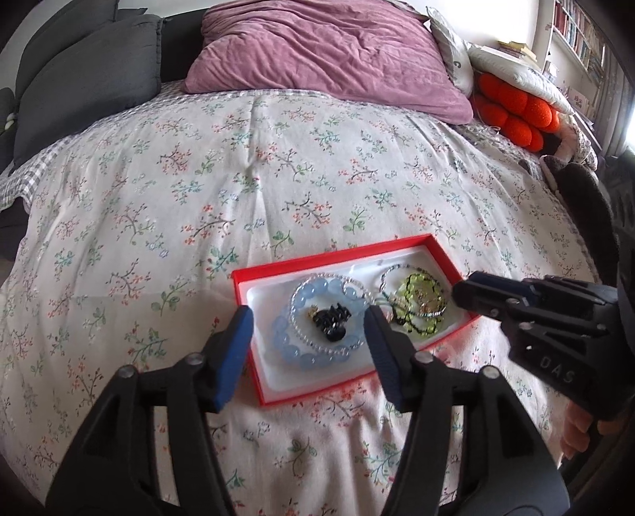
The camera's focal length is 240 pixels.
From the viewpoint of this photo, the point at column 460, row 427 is 14.0 centimetres away.
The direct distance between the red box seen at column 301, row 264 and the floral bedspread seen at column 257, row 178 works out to 16.4 centimetres.
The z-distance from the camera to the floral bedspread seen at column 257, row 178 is 29.3 centimetres.
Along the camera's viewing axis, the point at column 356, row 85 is 48.5 centimetres out.
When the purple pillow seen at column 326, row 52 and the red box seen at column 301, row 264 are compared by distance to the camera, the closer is the red box.
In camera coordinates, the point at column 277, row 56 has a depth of 43.3 centimetres.
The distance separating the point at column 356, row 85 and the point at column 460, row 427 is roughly 65.3 centimetres.
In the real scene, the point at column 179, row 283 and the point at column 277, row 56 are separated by 53.7 centimetres, point to point.
